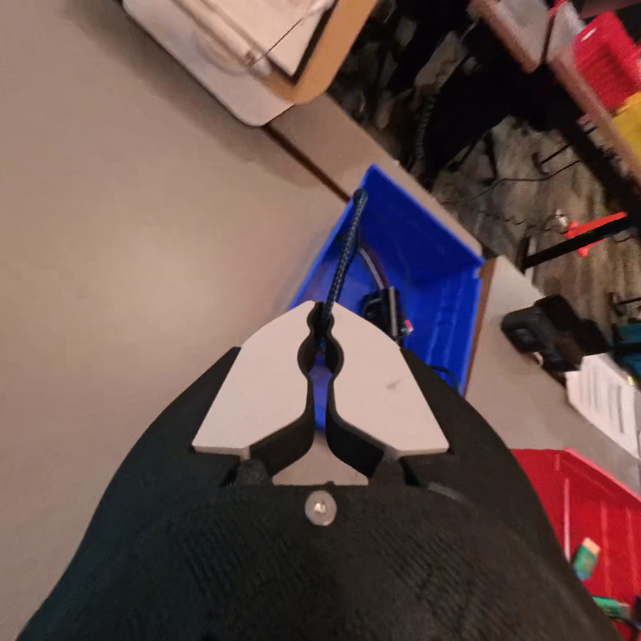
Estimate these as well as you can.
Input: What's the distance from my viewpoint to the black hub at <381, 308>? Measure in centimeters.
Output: 35.9 centimeters
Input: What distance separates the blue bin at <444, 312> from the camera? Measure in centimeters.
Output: 38.4 centimeters
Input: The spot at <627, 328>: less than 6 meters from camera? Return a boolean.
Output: true
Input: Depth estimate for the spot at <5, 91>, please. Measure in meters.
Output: 0.270 meters
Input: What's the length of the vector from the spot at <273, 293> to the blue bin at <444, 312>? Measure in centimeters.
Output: 24.1 centimeters
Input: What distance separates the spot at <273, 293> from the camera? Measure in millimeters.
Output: 342 millimeters
